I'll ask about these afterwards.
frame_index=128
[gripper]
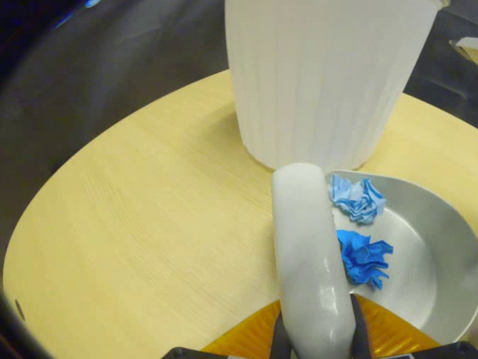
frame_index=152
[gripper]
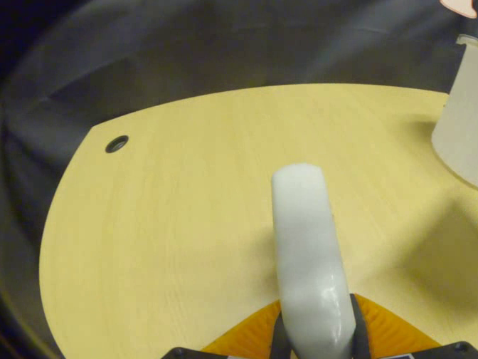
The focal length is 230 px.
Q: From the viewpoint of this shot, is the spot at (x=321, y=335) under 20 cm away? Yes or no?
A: yes
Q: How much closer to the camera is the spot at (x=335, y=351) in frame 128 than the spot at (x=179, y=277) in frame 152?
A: 18.0 cm
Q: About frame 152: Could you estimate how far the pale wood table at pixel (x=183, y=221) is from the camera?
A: 30.1 cm
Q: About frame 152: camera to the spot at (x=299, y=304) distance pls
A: 9.4 cm
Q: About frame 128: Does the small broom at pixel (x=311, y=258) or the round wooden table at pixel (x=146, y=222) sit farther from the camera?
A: the round wooden table
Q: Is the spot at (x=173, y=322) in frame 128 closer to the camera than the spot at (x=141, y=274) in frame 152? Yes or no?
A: yes
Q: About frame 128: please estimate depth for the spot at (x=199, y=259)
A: 21.1 cm
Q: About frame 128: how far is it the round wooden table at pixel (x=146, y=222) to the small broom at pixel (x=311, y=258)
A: 20.7 cm
